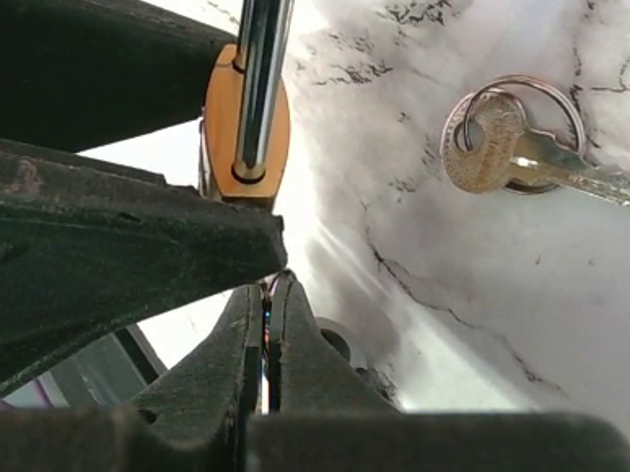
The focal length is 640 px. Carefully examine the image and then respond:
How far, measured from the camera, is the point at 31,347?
0.09 metres

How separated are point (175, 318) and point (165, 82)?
17.2 cm

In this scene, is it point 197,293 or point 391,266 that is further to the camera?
point 391,266

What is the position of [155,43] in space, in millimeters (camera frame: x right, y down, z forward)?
(-24, -29, 95)

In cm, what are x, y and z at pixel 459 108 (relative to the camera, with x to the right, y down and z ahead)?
(2.8, -2.5, 12.5)

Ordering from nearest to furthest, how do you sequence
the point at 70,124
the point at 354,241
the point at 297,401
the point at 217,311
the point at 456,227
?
1. the point at 297,401
2. the point at 70,124
3. the point at 456,227
4. the point at 354,241
5. the point at 217,311

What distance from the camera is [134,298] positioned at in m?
0.09

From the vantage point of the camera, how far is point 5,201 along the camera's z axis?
6.7 centimetres

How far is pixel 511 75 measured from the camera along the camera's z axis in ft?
0.37

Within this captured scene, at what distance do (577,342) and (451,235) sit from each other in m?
0.03

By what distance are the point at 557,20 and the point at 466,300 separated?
0.204 feet

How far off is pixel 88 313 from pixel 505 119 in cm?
7.9

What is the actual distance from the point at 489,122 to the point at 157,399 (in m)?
0.08

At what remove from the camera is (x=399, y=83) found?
134 millimetres

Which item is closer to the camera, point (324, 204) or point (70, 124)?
point (70, 124)

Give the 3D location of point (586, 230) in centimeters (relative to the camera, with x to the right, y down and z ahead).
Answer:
(4.9, -0.1, 11.5)

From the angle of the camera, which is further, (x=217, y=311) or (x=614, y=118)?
(x=217, y=311)

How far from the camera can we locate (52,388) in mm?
436

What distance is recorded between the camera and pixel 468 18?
11.8cm

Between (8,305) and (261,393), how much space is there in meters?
0.04

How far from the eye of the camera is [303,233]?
177 mm

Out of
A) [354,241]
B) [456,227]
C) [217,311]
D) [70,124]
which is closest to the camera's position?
[70,124]

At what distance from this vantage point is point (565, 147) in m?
0.11
